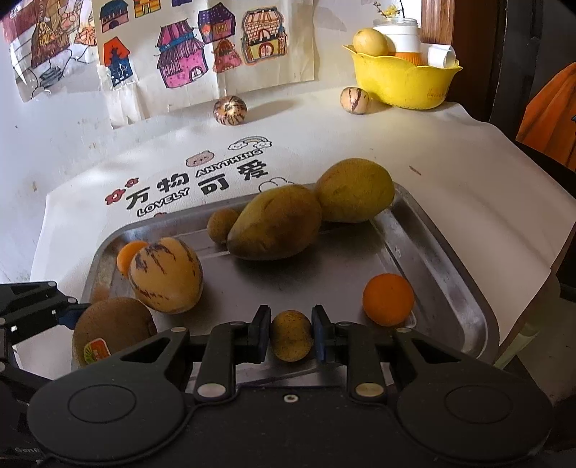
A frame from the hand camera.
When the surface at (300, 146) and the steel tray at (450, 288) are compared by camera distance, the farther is the surface at (300, 146).
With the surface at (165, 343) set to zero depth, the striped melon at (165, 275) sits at seventy-six millimetres.
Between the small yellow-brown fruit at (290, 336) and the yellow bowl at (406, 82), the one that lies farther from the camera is the yellow bowl.
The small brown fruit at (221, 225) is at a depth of two hundred fourteen millimetres.
